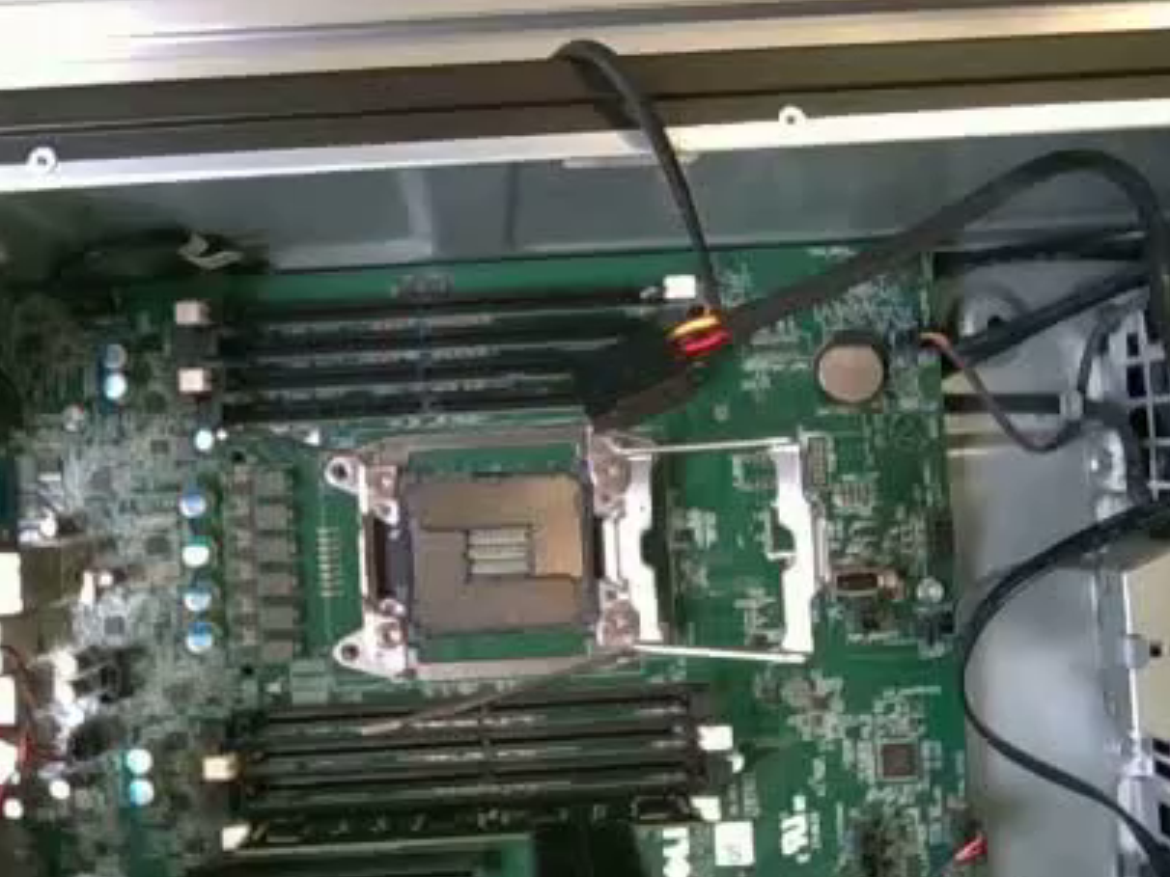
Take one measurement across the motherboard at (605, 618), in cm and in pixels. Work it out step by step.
True size ≈ 28.6 cm
Edges: (37, 641), (951, 605)
Size in the image = √((951 - 37)² + (641 - 605)²) = 915 px
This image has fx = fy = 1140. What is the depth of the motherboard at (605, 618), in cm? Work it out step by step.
Depth = focal length × true size / size in the image = 1140 × 28.6 / 915 = 35.6 cm
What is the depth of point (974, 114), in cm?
21.3
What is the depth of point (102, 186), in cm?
21.1
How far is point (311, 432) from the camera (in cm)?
36.1
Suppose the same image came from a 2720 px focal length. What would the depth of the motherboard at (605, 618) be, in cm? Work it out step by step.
Depth = focal length × true size / size in the image = 2720 × 28.6 / 915 = 85.0 cm
